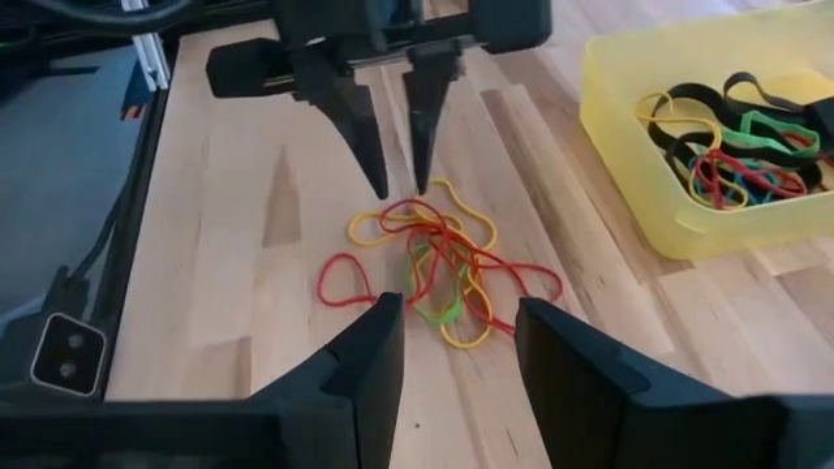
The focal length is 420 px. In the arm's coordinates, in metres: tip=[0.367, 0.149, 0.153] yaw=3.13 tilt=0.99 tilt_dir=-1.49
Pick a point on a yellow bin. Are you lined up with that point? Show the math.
Yellow bin: at (772, 43)
Spot straight below the gripper: (481, 434)
Offset right in the picture ≈ 0.277 m
Offset up in the picture ≈ 0.305 m
Picture right, in the arm's axes = (cos(yaw), sin(yaw)) = (cos(3.13), sin(3.13)) = (-1.000, 0.012)
Picture up, in the arm's axes = (-sin(yaw), cos(yaw)) = (-0.012, -1.000)
Move = offset right · picture right + offset up · picture up = 0.277 · (-1.000, 0.012) + 0.305 · (-0.012, -1.000) = (-0.281, -0.302) m
Goal = tip + move = (0.367, 0.149) + (-0.281, -0.302) = (0.086, -0.153) m
Distance to move = √((-0.281)² + (-0.302)²) = 0.413 m
Lined up (within 0.02 m)? 0.413 ≥ 0.02, so no
